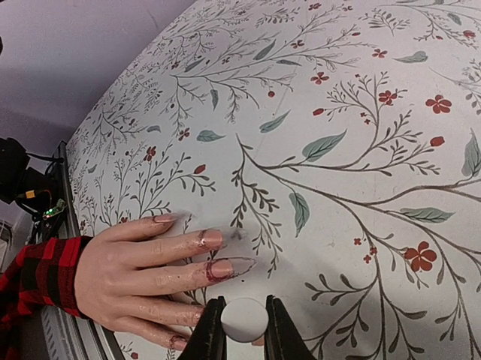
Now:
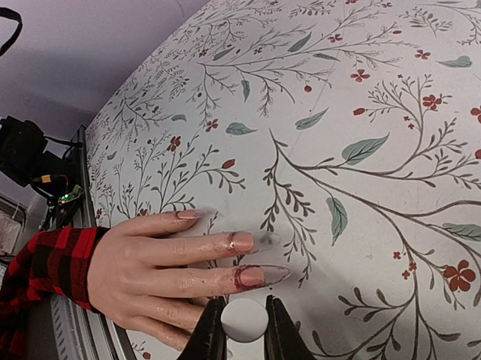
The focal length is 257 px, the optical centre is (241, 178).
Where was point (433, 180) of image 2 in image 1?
[389, 169]
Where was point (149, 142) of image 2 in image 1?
[126, 153]
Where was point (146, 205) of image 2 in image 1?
[126, 213]
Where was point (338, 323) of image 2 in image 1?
[307, 308]
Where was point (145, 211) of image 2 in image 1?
[126, 219]
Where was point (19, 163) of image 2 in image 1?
[4, 180]
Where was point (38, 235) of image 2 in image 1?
[26, 249]
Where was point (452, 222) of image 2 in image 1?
[410, 207]
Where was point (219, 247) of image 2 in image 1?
[192, 244]
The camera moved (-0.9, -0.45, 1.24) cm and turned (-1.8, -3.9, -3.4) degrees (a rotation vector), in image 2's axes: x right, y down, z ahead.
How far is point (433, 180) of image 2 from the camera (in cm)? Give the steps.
In image 1: (389, 169)
Lens distortion: too large to triangulate
Depth by eye ≈ 10.7 cm
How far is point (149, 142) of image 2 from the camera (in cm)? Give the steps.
In image 1: (126, 153)
Lens distortion: too large to triangulate
Depth by eye ≈ 27.9 cm
